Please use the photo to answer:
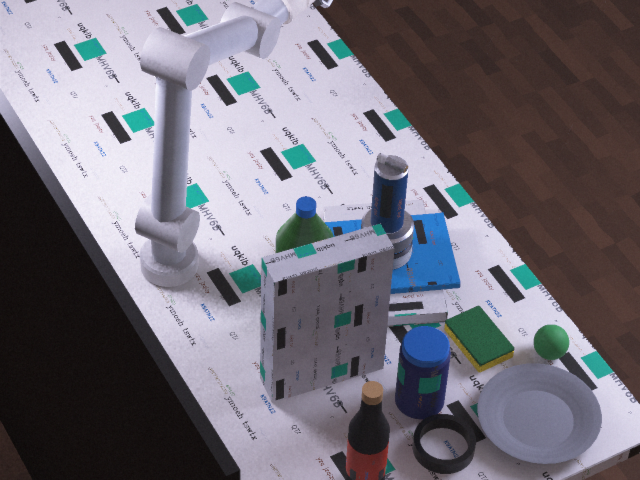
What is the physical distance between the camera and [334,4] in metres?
4.539

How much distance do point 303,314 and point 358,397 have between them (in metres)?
0.216

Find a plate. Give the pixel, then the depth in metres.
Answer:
[539,413], 2.905 metres

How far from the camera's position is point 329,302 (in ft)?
9.113

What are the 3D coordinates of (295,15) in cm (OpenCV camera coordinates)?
(-4.1, -37.6, 313.9)

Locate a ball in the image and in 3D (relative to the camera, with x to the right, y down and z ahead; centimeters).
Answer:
[551,342], at (36.3, 16.1, 294.1)

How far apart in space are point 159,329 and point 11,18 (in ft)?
2.624

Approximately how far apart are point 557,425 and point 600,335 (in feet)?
3.317

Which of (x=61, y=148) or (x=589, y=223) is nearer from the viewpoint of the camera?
(x=61, y=148)

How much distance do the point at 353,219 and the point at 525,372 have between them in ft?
1.339

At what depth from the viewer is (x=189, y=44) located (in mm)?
2760

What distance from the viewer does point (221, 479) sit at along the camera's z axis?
234.7 cm

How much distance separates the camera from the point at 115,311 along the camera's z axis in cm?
253.4

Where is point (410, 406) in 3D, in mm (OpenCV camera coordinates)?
(138, 255, 2870)

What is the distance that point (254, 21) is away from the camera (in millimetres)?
3066

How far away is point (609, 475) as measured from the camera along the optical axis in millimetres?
3641

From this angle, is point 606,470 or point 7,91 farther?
point 606,470

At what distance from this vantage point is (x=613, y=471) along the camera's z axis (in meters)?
3.648

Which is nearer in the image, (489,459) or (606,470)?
(489,459)
